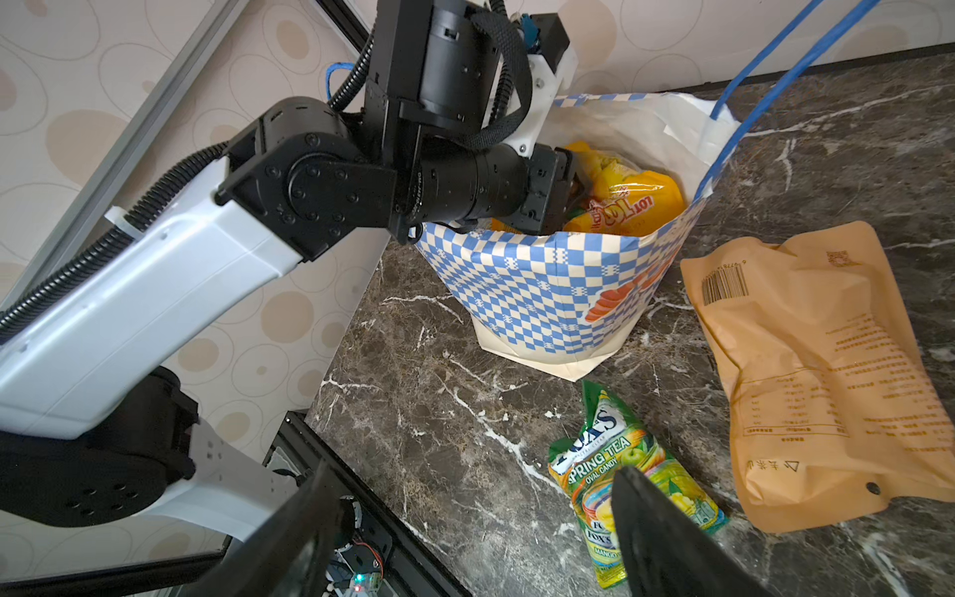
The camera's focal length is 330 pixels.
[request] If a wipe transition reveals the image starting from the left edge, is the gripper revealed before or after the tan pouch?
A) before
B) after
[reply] A)
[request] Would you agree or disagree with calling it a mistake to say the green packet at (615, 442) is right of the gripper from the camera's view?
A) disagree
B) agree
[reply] A)
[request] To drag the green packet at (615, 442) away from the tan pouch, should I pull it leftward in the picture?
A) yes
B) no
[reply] A)
